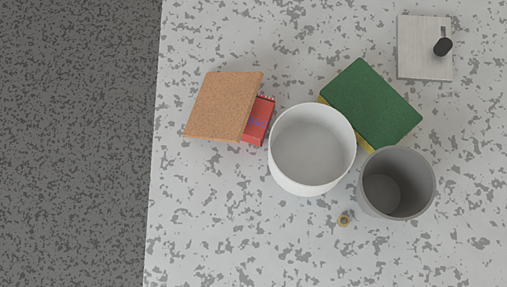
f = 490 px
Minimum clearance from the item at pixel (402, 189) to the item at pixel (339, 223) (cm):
1.7 centimetres
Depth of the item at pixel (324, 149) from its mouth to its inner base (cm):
6.3 centimetres
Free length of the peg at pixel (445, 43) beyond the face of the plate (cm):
1.6 centimetres
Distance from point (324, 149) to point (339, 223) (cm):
8.7 centimetres
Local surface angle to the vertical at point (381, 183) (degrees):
90°
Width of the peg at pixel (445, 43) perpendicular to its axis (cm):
1.8 centimetres
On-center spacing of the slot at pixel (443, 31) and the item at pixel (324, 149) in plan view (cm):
23.4 centimetres
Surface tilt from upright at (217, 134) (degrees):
53°
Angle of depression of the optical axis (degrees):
75°
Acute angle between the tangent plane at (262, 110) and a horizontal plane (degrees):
0°
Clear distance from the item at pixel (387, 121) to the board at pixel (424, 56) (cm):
2.5 centimetres
